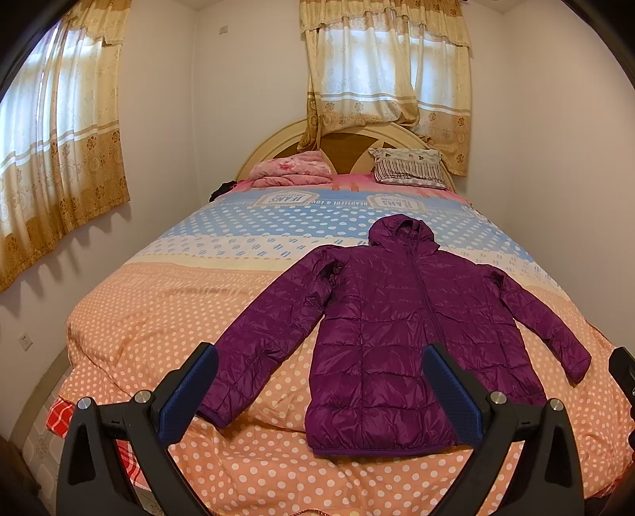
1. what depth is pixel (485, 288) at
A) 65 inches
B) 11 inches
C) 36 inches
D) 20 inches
D)
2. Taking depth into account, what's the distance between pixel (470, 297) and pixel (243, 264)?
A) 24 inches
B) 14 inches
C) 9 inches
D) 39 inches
A)
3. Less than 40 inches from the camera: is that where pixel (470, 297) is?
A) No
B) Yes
B)
